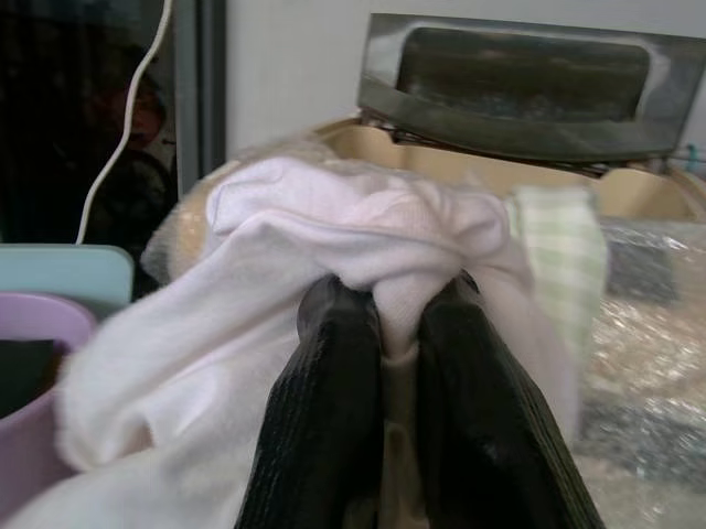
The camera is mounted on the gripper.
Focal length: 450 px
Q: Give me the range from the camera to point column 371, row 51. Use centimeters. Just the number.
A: 57.0
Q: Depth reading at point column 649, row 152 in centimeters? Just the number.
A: 48.7
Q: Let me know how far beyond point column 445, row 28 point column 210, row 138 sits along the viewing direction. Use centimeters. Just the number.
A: 29.1
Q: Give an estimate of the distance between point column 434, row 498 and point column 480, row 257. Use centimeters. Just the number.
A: 5.0
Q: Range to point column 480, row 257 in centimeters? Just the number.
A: 9.8
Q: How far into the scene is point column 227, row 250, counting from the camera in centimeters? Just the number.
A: 9.8
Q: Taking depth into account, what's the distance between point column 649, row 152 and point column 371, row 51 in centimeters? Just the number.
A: 34.6
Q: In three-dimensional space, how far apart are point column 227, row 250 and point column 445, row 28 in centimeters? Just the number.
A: 54.1
